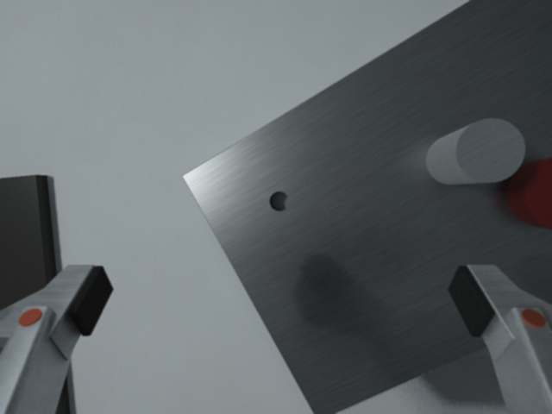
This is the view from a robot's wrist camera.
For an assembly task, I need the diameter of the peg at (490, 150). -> ~2.4 centimeters
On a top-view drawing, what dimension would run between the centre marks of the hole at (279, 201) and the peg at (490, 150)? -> ~8.7 centimeters
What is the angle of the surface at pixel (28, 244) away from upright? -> ~90°
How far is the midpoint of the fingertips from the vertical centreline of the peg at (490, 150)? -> ~8.4 centimeters
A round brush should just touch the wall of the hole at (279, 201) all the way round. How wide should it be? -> ~1.0 centimeters
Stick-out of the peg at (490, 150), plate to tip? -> ~3.7 centimeters
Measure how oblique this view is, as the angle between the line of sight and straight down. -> ~9°
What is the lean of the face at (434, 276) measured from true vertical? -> ~90°
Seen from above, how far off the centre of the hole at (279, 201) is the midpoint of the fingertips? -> ~2.2 centimeters
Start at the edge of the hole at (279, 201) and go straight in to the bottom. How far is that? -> ~1.0 centimeters
